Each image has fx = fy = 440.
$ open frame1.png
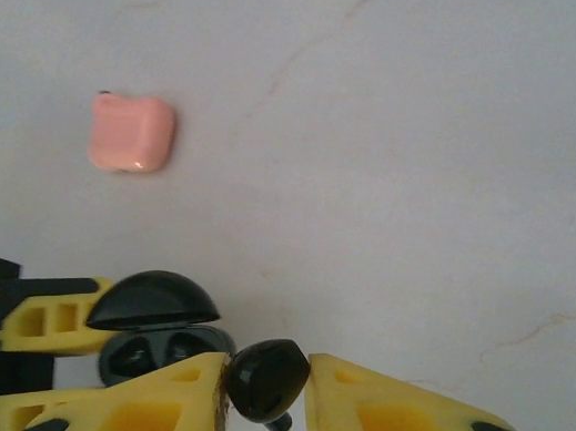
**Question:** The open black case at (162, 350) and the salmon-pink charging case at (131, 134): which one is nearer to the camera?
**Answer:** the open black case

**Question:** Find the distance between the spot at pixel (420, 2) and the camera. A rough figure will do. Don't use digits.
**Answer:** two hundred five millimetres

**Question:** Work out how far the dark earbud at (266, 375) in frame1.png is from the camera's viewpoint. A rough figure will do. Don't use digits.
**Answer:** eighty-two millimetres

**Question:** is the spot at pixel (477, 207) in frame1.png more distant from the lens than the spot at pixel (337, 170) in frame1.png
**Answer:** no

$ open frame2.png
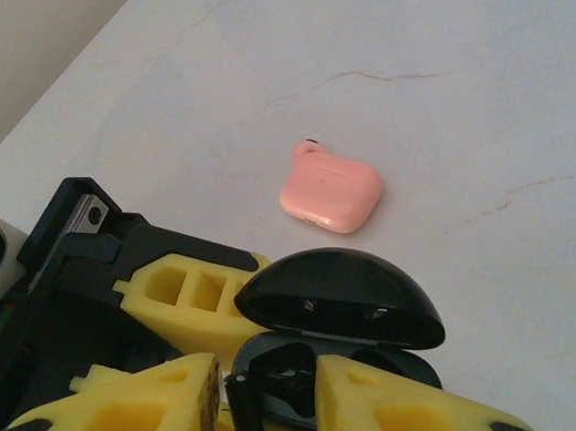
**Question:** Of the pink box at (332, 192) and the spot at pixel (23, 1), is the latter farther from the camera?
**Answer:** yes

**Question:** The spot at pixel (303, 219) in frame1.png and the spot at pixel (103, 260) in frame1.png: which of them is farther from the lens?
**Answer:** the spot at pixel (103, 260) in frame1.png

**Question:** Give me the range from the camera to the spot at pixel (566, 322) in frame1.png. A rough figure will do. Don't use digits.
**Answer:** one hundred fifty-six millimetres

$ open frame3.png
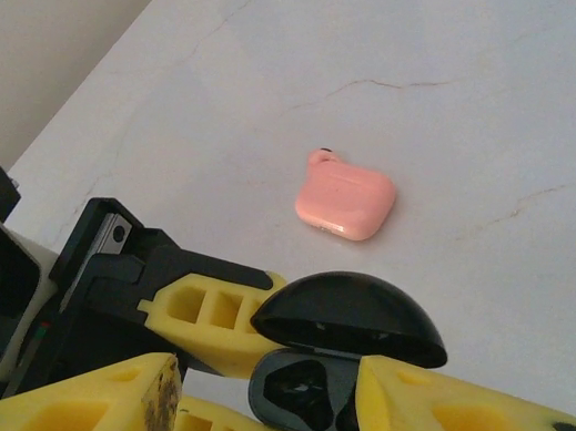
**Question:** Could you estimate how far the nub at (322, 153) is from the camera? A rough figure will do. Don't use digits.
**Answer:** two hundred ninety-seven millimetres

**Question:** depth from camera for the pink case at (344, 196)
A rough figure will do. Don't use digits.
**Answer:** two hundred sixty-three millimetres

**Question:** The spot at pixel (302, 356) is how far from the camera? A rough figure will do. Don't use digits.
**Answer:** one hundred thirteen millimetres

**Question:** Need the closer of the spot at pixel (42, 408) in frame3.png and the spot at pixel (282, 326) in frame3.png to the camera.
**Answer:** the spot at pixel (42, 408) in frame3.png

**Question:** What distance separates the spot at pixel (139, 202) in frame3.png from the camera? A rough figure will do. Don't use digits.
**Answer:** three hundred eighty-five millimetres

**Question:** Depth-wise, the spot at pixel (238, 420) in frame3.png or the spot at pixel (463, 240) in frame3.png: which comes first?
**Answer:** the spot at pixel (238, 420) in frame3.png

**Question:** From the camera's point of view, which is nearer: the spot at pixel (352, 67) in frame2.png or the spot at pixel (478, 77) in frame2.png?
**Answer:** the spot at pixel (478, 77) in frame2.png

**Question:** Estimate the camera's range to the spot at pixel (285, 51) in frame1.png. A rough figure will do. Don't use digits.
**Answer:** two hundred thirty-four millimetres

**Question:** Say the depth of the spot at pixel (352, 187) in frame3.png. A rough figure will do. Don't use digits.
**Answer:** two hundred sixty-four millimetres

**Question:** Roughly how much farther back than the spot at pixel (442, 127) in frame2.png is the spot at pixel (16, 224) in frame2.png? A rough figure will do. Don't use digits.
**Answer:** one hundred forty-seven millimetres

